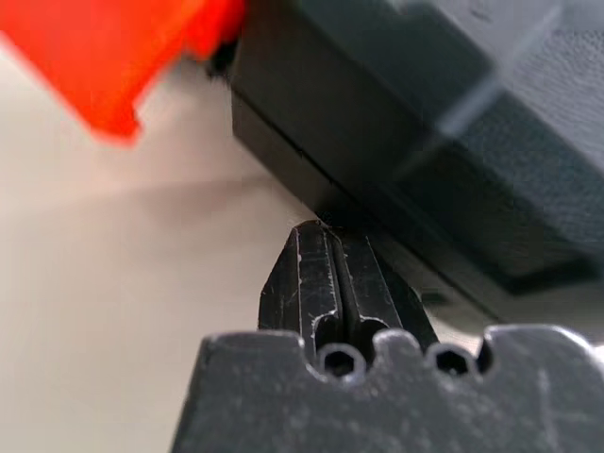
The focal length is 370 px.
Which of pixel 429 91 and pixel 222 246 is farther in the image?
pixel 222 246

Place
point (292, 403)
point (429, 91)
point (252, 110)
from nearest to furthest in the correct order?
point (292, 403) < point (429, 91) < point (252, 110)

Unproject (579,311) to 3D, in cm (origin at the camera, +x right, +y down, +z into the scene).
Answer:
(5.2, 1.7, 6.8)

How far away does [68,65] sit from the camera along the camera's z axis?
0.061 m

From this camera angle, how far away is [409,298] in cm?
6.3

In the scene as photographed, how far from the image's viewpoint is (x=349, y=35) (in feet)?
0.183

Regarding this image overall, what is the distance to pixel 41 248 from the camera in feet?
0.303

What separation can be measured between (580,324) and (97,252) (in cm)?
10.9

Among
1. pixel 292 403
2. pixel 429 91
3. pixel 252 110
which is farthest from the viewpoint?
pixel 252 110

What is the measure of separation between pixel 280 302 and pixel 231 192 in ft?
0.149

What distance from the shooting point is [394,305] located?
6.0 cm

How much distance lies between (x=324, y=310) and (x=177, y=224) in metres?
0.056

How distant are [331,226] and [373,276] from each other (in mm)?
24

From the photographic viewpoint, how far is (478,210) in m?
0.062

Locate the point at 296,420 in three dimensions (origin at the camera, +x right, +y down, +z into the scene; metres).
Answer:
(0.000, 0.018, 0.034)

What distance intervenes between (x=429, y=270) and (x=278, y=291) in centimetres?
3.4

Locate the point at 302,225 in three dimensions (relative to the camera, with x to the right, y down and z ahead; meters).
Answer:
(0.001, 0.001, 0.086)

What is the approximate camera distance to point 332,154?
72 mm

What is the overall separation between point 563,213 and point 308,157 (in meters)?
0.046

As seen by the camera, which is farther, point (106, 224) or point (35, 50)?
point (106, 224)

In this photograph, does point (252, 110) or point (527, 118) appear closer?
point (527, 118)

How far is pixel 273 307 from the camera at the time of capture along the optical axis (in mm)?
63

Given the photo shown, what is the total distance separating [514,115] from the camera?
0.180 feet
